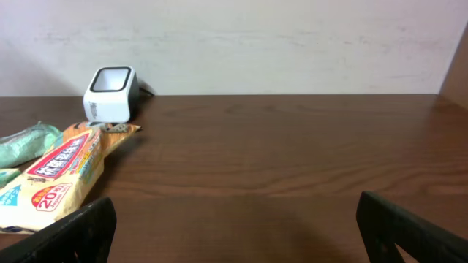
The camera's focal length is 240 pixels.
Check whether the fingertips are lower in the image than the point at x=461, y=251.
no
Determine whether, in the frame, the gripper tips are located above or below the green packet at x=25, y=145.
below
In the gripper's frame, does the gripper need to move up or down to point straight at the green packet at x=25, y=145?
down
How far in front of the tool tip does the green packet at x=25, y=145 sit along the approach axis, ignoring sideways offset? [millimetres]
253
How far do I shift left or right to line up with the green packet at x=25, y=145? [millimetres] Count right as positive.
-328
